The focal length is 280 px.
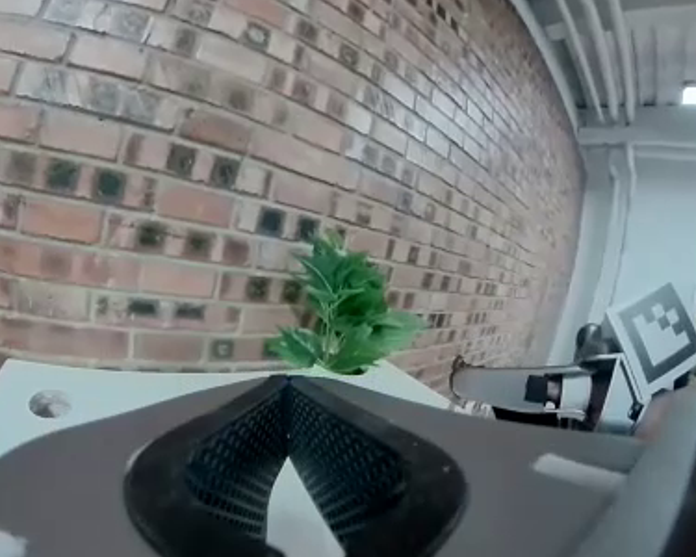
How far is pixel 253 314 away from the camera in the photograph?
47.6 cm

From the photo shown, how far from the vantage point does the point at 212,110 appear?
1.102 ft

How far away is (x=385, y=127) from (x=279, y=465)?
0.621 meters

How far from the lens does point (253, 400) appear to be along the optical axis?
0.293 feet

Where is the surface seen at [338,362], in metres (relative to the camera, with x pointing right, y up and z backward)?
(-0.011, -0.125, -0.412)

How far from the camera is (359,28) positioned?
460 mm

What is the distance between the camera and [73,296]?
275mm

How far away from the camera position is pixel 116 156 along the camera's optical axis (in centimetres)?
26.8

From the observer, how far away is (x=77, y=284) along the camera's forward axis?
27.6 centimetres

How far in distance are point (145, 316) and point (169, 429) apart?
0.386 metres

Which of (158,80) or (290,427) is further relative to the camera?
(158,80)

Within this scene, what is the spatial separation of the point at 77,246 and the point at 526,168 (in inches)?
61.71

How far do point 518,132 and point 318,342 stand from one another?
48.59 inches

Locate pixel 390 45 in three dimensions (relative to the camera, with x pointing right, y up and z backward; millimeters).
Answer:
(123, 520, -522)

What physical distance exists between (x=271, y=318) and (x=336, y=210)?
24.0 centimetres

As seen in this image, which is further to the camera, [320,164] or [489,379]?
[320,164]

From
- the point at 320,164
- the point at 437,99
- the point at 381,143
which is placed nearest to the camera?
the point at 320,164

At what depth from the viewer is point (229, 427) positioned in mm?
72

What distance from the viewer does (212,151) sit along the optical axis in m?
0.355

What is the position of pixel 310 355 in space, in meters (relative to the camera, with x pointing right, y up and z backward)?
(-0.052, -0.115, -0.410)

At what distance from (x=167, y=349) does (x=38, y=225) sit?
0.897 feet

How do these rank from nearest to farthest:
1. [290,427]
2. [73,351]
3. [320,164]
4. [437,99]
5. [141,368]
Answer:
1. [290,427]
2. [73,351]
3. [141,368]
4. [320,164]
5. [437,99]

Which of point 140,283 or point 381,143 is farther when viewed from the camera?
point 381,143
